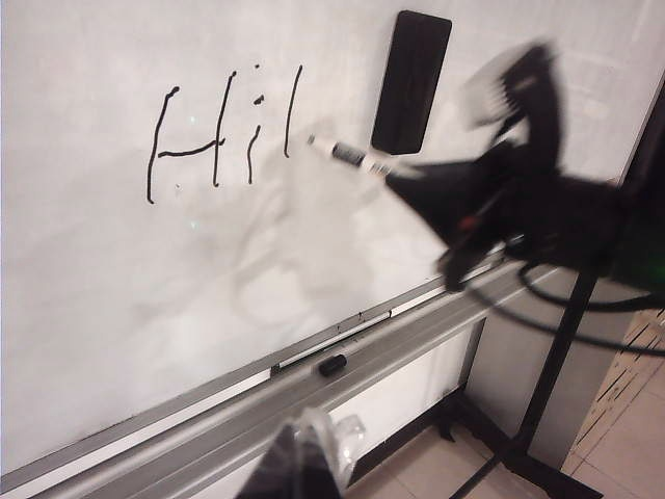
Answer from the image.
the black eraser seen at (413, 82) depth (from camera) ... 43.4cm.
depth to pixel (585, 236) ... 26.7cm.
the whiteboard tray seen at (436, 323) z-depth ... 65.7cm.
